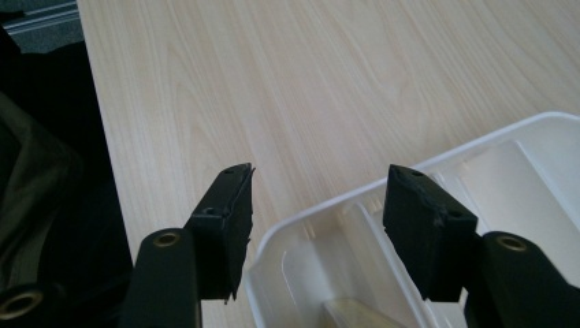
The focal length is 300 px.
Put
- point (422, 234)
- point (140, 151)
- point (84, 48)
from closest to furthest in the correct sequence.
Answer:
point (422, 234) → point (140, 151) → point (84, 48)

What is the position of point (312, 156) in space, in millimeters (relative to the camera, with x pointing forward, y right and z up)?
(234, 18, 6)

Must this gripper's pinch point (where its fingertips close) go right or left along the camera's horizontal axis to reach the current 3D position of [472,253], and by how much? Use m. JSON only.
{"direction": "right", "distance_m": 0.034}

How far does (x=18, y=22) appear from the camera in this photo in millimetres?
1055

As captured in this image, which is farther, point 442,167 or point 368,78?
point 368,78

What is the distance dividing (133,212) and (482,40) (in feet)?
1.088

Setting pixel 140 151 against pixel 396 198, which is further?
pixel 140 151

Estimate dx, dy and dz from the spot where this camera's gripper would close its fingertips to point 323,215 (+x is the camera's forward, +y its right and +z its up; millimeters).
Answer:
(84, 14, -27)

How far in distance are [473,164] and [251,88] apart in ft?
0.598

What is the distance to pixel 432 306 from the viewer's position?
0.199m

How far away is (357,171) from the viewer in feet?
0.756

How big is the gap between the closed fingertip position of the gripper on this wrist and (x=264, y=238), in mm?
67

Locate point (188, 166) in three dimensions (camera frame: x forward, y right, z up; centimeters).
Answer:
(23.2, -7.9, -0.2)

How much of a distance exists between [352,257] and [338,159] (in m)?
0.074

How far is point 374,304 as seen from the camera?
0.200 meters

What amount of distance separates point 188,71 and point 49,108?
214mm

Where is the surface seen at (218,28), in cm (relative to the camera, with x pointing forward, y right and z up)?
(27.4, -6.6, 12.6)

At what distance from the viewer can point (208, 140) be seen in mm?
239

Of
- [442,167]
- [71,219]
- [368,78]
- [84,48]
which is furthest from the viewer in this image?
[84,48]

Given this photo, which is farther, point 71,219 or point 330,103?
point 71,219

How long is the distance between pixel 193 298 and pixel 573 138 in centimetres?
25.6

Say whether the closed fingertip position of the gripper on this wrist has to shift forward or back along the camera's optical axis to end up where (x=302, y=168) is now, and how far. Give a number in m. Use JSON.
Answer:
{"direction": "forward", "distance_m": 0.119}

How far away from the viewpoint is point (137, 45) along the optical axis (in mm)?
268

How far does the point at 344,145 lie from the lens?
0.237 m

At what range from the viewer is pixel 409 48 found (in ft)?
0.875

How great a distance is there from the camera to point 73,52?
0.382 meters

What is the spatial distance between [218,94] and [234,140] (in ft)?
0.147
